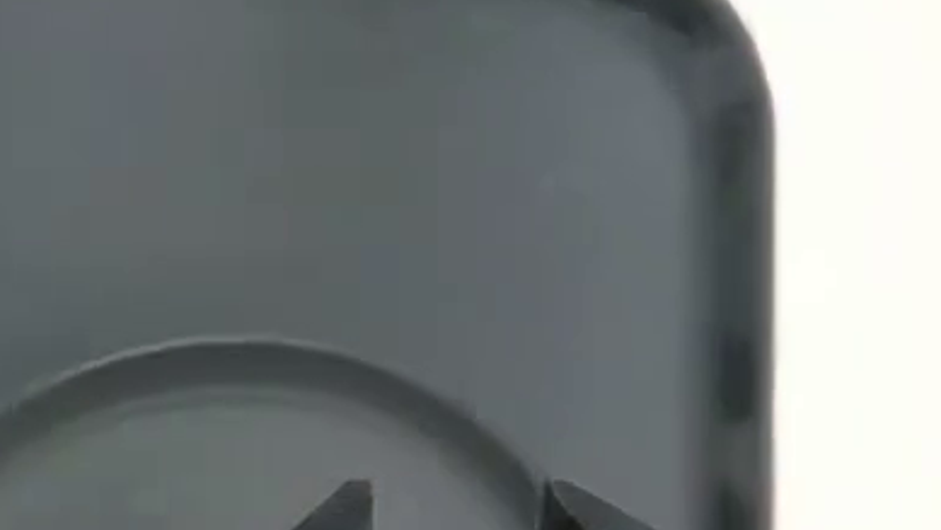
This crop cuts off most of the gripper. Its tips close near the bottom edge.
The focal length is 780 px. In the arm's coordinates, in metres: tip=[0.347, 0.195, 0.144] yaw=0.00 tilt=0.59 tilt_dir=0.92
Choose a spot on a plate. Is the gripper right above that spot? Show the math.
Plate: pixel (185, 453)
Going straight down, the gripper lands at: (244, 475)
Gap right in the image ≈ -0.018 m
Gap up in the image ≈ 0.006 m
Image right, in the arm's axes = (cos(yaw), sin(yaw)) = (cos(0.00), sin(0.00)) = (1.000, 0.000)
Image up, in the arm's axes = (-sin(yaw), cos(yaw)) = (0.000, 1.000)
Move = gap right × image right + gap up × image up = -0.018 × (1.000, 0.000) + 0.006 × (0.000, 1.000) = (-0.018, 0.006) m
Target = tip + move = (0.347, 0.195) + (-0.018, 0.006) = (0.329, 0.201) m
Distance to move = √((-0.018)² + 0.006²) = 0.019 m
Lined up (within 0.02 m)? 0.019 < 0.02, so yes
